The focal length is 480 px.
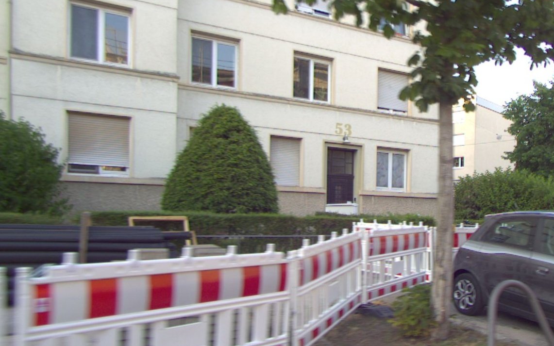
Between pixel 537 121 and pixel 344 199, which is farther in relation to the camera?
pixel 537 121

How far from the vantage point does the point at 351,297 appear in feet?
19.9

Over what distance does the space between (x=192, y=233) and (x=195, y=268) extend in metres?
5.37

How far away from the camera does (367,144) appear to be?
18.4 m

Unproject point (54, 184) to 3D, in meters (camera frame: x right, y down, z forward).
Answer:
(-5.86, 0.34, 13.97)

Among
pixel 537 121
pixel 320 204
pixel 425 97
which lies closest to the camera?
pixel 425 97

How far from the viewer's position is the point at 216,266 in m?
3.93

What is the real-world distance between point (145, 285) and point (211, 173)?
733 centimetres

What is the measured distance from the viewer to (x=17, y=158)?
36.8 ft

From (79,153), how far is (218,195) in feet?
18.8

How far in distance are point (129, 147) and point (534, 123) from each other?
24.5 meters

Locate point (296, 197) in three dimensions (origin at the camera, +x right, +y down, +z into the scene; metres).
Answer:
(0.74, 0.83, 17.21)

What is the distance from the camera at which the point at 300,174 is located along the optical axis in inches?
684

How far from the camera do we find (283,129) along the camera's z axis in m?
17.2

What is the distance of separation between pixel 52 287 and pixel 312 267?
2468 millimetres

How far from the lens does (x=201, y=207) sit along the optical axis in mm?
10772

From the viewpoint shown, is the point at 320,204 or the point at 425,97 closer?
the point at 425,97

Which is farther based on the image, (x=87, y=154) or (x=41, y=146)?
(x=87, y=154)

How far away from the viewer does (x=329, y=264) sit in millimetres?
5410

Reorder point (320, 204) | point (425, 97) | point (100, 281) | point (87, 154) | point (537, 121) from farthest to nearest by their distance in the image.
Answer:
point (537, 121) → point (320, 204) → point (87, 154) → point (425, 97) → point (100, 281)

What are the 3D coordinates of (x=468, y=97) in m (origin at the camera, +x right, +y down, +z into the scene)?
(2.03, -0.78, 4.93)

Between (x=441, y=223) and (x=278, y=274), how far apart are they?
5.67 ft

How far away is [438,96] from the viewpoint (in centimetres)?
484
